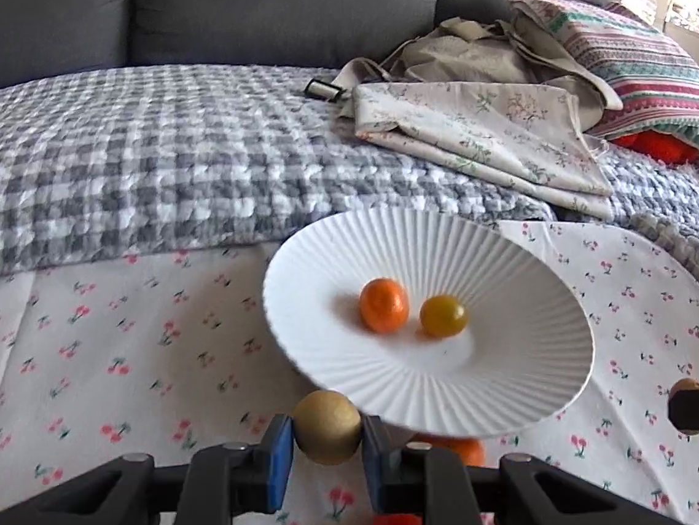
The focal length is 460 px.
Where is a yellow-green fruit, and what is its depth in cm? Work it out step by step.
Pixel: (325, 419)
Endpoints: (326, 391), (326, 464)
Apparent span = 464 - 391 = 73 px
True span ≈ 2.3 cm
Depth = focal length * true span / apparent span = 460 * 2.3 / 73 = 14.5 cm
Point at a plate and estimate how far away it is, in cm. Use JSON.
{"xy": [519, 361], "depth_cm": 27.4}
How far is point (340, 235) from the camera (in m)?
0.335
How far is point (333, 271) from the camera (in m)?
0.316
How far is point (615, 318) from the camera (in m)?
0.337
